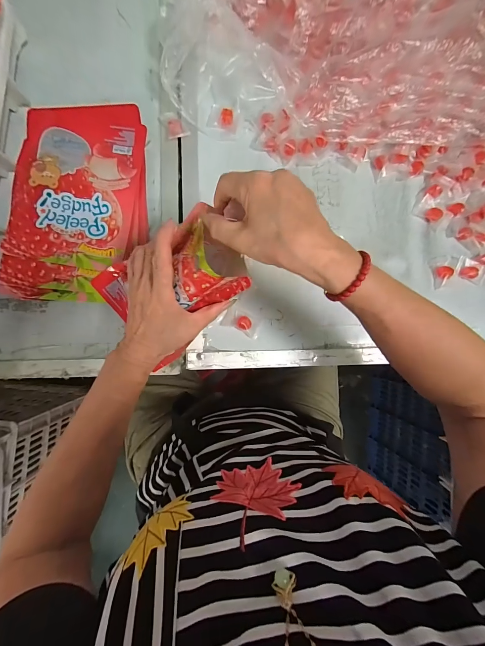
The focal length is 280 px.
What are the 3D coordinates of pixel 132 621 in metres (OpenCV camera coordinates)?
(-0.069, 0.187, 0.175)

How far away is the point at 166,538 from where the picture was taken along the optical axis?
8.43 inches

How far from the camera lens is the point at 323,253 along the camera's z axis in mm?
207

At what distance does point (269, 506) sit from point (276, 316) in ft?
0.82

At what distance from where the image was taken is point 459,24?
1.247 feet

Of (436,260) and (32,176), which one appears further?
(436,260)

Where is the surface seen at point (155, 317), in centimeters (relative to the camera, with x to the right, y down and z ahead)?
(-8.6, -0.5, 27.7)

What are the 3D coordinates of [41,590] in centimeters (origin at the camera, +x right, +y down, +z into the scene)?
(-16.2, 21.6, 22.6)

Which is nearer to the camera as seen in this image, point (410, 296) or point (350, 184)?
point (410, 296)

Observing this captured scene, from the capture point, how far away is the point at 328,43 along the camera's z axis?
1.298 feet

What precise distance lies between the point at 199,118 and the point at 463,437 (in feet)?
1.69

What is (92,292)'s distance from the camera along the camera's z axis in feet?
1.27

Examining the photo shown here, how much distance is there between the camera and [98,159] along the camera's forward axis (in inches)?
15.67

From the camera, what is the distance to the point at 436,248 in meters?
0.46

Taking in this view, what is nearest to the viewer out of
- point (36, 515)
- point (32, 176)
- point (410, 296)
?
point (410, 296)

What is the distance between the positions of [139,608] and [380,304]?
0.27 metres

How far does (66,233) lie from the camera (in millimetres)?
386

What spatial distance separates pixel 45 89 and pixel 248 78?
11.95 inches

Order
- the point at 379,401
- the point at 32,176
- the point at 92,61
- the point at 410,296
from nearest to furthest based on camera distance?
the point at 410,296
the point at 32,176
the point at 92,61
the point at 379,401

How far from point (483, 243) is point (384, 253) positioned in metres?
0.16

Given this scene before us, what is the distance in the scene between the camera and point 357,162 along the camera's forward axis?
0.44 metres

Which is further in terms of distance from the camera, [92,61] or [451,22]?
[92,61]

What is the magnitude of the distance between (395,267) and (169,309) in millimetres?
356
